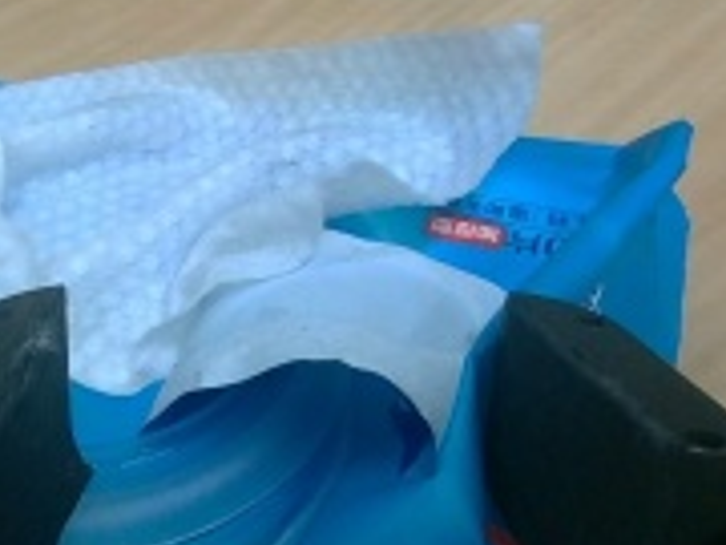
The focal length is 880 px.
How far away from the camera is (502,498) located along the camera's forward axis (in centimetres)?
10.1

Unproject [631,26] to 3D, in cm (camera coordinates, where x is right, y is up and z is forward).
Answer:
(7.0, 6.5, 25.6)

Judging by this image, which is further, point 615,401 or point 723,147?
point 723,147

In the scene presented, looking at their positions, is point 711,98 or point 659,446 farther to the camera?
point 711,98

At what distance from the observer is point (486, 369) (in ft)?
0.34

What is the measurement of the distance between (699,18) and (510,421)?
0.19 metres

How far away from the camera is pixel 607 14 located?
259 mm

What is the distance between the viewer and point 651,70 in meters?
0.24

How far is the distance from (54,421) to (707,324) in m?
0.15

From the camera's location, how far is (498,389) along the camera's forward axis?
0.338ft

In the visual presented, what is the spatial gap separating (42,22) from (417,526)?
231mm

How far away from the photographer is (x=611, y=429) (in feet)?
0.27

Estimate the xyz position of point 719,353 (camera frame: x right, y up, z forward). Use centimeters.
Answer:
(7.1, -1.7, 19.4)

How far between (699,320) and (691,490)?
0.13 metres

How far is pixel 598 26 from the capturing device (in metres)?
0.26

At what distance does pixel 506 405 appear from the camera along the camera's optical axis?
3.97 inches

